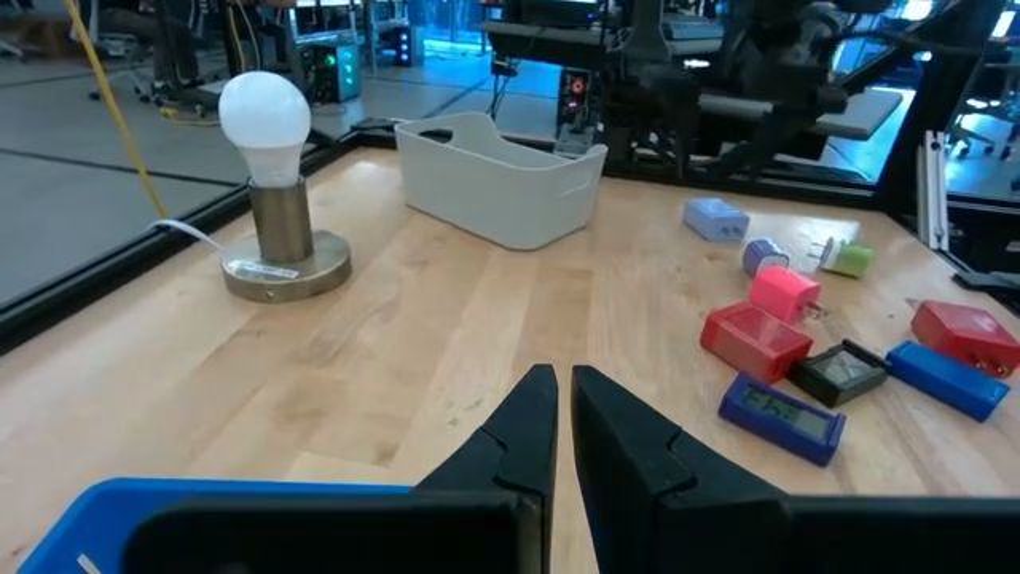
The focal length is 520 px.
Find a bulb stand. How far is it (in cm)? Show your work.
Location: (284, 263)
Edges: (282, 186), (288, 299)
Apparent size = √((288 − 282)² + (299 − 186)²) = 113 px
Actual size ≈ 8.4 cm
Distance from the camera = focal length × actual size / apparent size = 520 × 8.4 / 113 = 38.7 cm
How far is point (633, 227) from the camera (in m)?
0.576
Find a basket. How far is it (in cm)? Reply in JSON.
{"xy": [512, 192], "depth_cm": 46.7}
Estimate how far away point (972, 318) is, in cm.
39.5
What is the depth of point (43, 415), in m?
0.281
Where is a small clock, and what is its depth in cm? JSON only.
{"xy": [837, 375], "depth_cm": 34.3}
